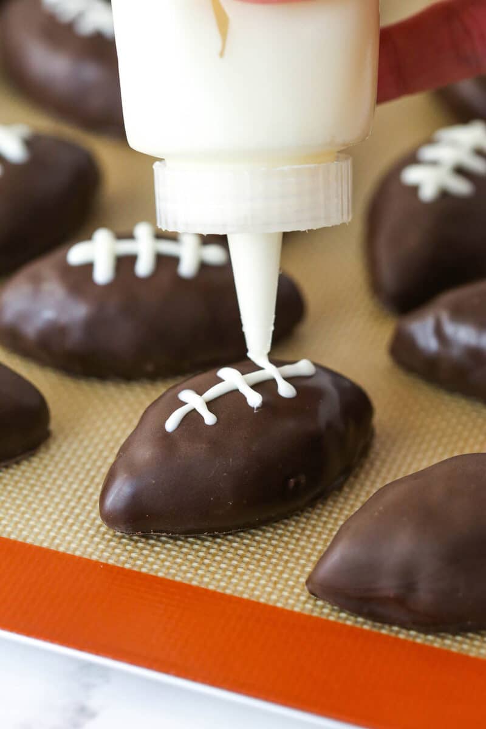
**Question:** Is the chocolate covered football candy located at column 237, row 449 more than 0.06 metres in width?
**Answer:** No.

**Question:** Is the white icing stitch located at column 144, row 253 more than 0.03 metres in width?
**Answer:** No.

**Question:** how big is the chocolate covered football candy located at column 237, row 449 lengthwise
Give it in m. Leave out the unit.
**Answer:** 0.058

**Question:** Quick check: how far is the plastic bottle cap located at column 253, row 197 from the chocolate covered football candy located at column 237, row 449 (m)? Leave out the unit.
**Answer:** 0.059

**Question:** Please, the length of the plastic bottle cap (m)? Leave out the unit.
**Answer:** 0.035

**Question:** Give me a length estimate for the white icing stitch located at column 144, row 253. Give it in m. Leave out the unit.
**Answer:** 0.039

